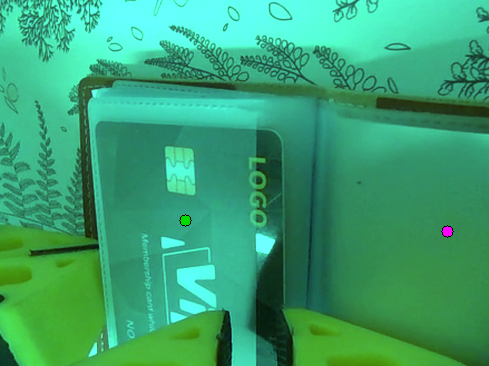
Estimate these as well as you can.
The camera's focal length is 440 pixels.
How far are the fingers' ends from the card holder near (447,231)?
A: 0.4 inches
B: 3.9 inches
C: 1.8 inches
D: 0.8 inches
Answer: C
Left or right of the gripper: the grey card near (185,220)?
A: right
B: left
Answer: B
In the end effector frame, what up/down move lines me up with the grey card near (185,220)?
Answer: Up by 0.7 inches
